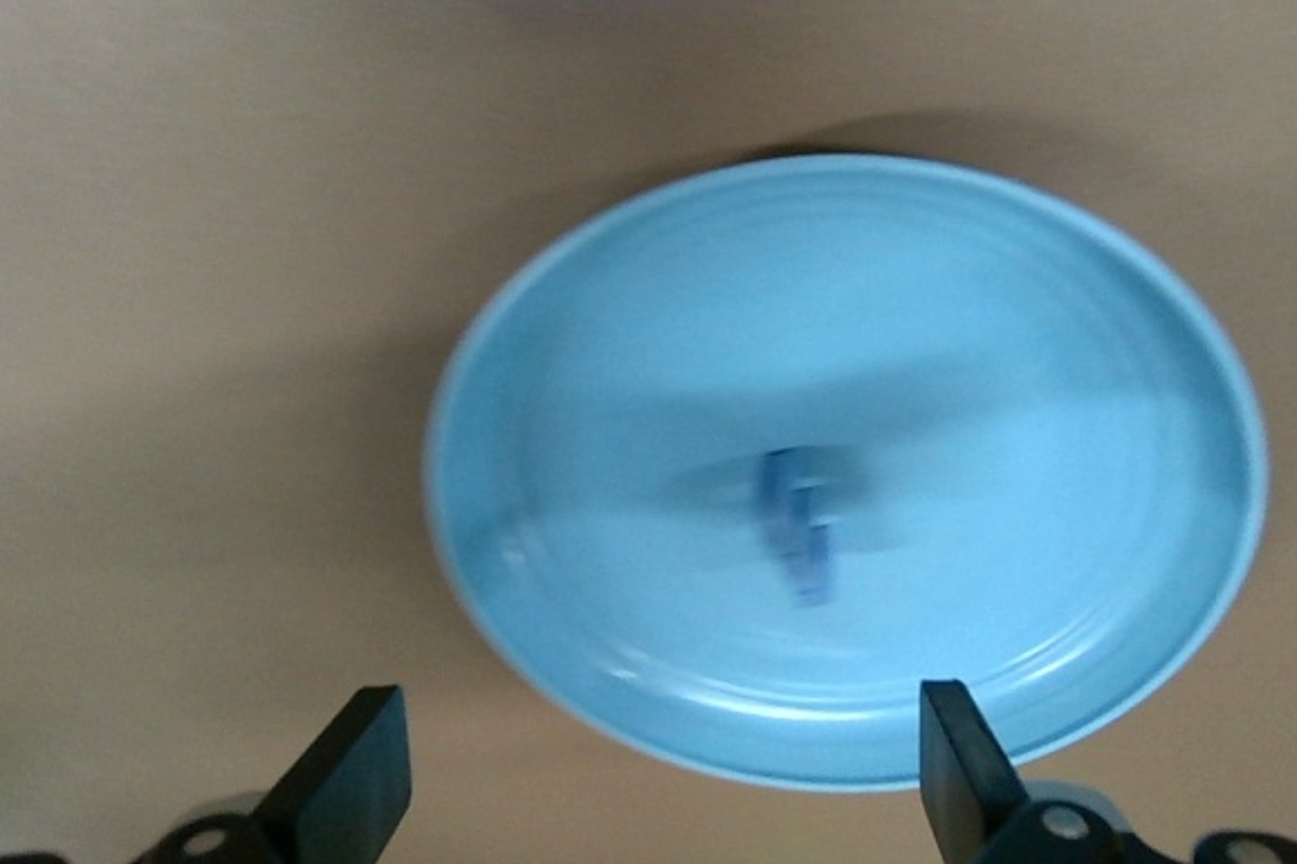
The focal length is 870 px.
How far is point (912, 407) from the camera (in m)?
0.212
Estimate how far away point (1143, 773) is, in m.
0.283
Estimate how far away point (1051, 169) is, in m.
0.182
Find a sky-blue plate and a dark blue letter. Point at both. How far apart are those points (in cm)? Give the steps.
Sky-blue plate: pixel (1080, 580), depth ≈ 23.1 cm
Dark blue letter: pixel (797, 515), depth ≈ 22.9 cm
Offset in the image plane ≈ 7.8 cm
Depth offset = 23.1 - 22.9 = 0.2 cm
Straight-line distance = √(offset in the image plane² + depth offset²) = √(7.8² + 0.2²) = 7.8 cm
